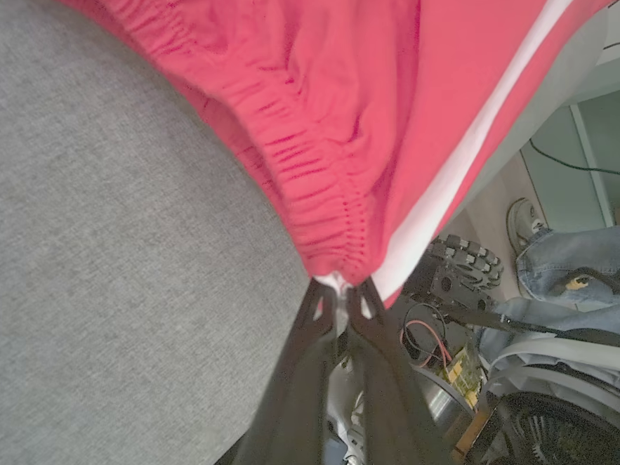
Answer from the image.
How far away does the spot at pixel 240,388 sit from the point where this was shot? Tell me briefly.
=> 18.7 cm from the camera.
How far away does the spot at pixel 140,193 sit from the point where this was shot? Tell me briefly.
=> 15.3 cm from the camera.
How far away does the spot at pixel 97,106 sit from the point where this was shot? Tell me briefly.
=> 14.5 cm from the camera.
How far away does the spot at pixel 129,341 sit from the point where this was shot? Tell me briefly.
=> 15.4 cm from the camera.
How far away does the spot at pixel 12,364 sit from the point where this was shot? Tell me briefly.
=> 13.4 cm from the camera.
How far away does the spot at pixel 142,415 sit from the point where this was shot? Tell me briefly.
=> 16.0 cm from the camera.
